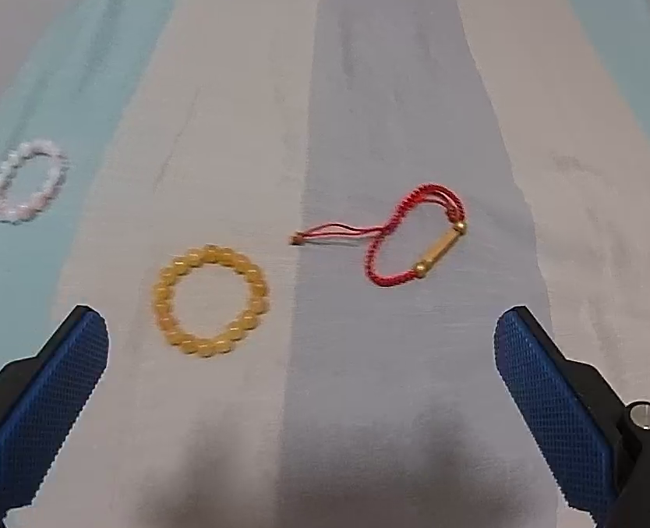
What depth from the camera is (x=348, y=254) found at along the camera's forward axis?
0.923ft

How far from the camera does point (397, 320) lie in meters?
0.263

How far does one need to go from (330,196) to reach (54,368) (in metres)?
0.233

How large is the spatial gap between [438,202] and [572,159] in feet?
0.390

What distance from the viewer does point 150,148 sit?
32.2cm

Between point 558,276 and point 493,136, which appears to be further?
point 493,136

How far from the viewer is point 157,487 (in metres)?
0.220

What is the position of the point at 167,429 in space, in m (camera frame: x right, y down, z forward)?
(-0.081, 0.090, 0.234)

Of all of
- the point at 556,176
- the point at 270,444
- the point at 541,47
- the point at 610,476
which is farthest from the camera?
the point at 541,47

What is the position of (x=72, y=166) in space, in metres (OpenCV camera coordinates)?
(-0.186, -0.066, 0.313)

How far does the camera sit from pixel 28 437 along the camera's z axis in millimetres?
72

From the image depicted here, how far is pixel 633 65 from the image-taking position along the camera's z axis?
37.4 centimetres

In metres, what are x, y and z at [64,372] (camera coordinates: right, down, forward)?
(-0.053, 0.025, 0.088)

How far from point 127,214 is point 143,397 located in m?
0.122

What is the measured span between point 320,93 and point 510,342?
0.284 metres

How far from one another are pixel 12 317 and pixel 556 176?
0.375 meters

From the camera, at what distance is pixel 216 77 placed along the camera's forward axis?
14.13 inches

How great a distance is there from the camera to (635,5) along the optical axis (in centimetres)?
43.4

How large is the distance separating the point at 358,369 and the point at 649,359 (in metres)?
0.182

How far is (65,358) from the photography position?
8.9 centimetres

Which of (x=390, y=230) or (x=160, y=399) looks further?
(x=390, y=230)

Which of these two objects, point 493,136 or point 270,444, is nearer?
point 270,444

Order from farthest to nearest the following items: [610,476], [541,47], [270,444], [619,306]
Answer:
[541,47] > [619,306] > [270,444] > [610,476]
